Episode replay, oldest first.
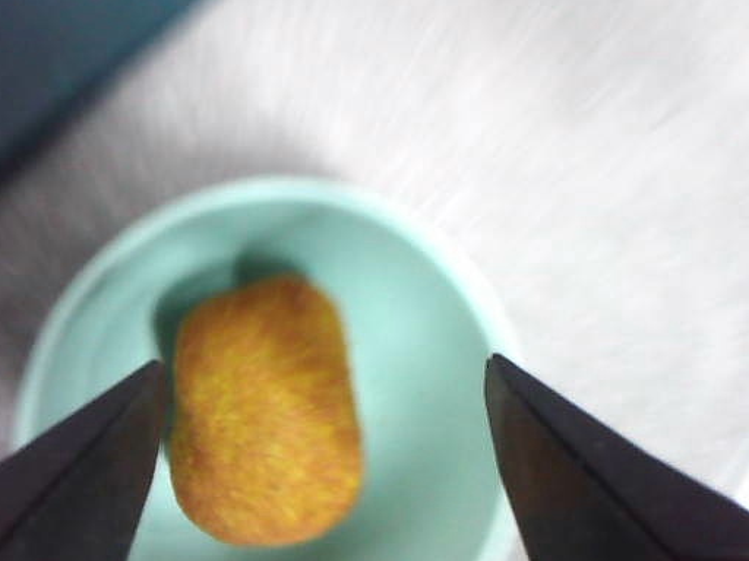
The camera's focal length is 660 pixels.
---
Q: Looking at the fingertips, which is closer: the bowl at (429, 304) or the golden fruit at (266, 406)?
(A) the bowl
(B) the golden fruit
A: (B)
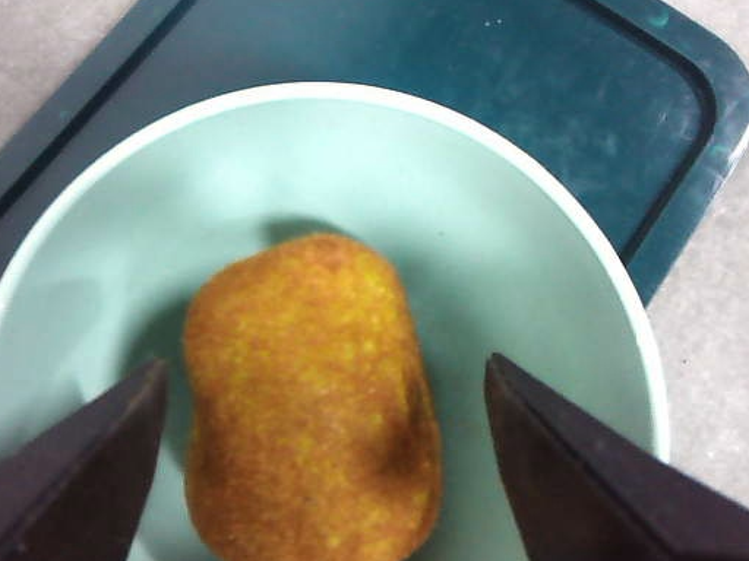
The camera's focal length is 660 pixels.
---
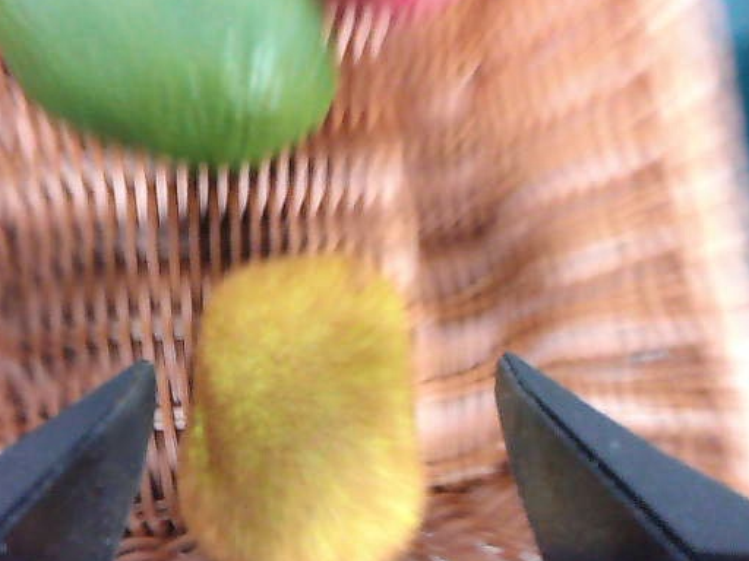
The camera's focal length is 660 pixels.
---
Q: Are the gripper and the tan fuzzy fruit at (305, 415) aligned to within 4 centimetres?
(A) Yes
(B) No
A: (A)
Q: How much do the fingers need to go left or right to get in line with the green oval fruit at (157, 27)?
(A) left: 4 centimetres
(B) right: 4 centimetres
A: (A)
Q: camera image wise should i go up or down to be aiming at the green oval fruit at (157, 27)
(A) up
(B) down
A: (A)
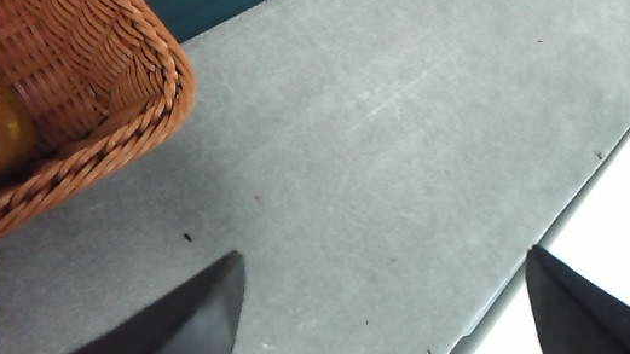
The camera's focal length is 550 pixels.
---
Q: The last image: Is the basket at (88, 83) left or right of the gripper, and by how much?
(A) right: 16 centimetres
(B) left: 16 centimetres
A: (B)
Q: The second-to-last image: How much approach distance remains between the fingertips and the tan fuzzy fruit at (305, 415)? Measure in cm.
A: 1 centimetre
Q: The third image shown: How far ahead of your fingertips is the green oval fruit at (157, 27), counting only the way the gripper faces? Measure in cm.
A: 4 centimetres
